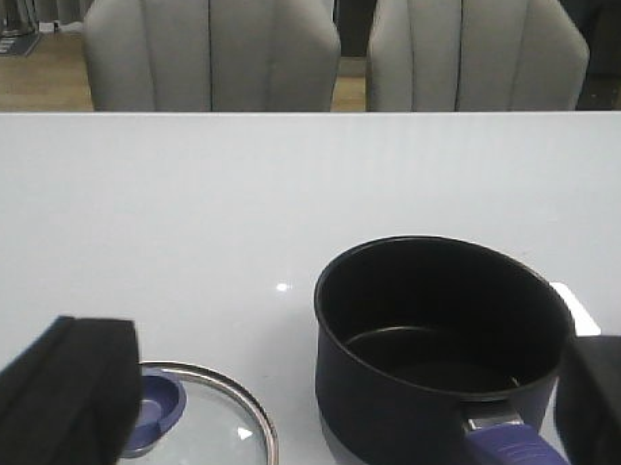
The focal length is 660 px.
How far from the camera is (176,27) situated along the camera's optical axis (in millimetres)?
1318

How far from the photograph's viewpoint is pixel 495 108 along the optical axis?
4.713ft

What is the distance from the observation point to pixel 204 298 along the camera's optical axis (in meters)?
0.571

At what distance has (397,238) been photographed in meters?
0.499

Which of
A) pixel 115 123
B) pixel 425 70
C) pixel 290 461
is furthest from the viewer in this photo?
pixel 425 70

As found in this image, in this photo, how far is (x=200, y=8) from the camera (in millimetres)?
1332

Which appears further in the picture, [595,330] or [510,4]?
[510,4]

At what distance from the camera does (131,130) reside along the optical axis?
86.3cm

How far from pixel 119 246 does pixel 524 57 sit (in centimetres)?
105.4

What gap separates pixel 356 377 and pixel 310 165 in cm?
44.0

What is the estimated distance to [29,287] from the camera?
0.576 meters

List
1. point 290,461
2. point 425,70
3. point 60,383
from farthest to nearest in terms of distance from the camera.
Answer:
1. point 425,70
2. point 290,461
3. point 60,383

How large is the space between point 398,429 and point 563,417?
307mm

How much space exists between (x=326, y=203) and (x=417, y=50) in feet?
2.489

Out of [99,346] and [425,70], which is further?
[425,70]

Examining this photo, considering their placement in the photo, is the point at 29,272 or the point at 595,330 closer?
the point at 595,330

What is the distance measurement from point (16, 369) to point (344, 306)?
0.412 m

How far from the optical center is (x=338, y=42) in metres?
1.284

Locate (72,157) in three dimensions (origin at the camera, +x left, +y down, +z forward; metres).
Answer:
(0.273, -0.087, 0.786)

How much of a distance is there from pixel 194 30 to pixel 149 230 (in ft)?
2.584

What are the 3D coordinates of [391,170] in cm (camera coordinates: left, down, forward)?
(-9.9, -7.5, 80.3)

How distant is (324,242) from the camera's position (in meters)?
0.655

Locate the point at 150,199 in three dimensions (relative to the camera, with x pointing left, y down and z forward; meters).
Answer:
(0.168, -0.035, 0.714)
